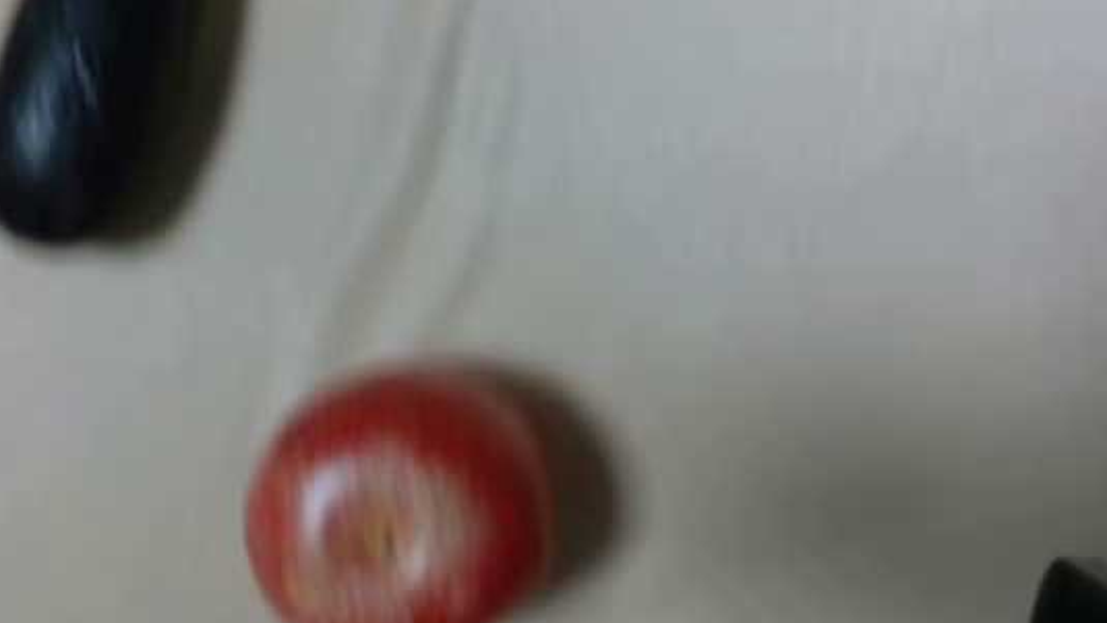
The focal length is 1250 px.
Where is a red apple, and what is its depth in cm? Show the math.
Pixel: (396, 514)
Opposite edges: (247, 515), (551, 515)
Apparent span = 551 - 247 = 304 px
Actual span ≈ 7.0 cm
Distance = focal length · actual span / apparent span = 1250 · 7.0 / 304 = 28.8 cm
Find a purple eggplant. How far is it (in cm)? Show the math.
Pixel: (98, 58)
Opposite edges: (18, 17), (157, 65)
Apparent span = √((157 - 18)² + (65 - 17)²) = 147 px
Actual span ≈ 3.5 cm
Distance = focal length · actual span / apparent span = 1250 · 3.5 / 147 = 29.8 cm
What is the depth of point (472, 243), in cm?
33.9
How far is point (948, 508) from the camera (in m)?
0.328
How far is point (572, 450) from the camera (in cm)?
34.0
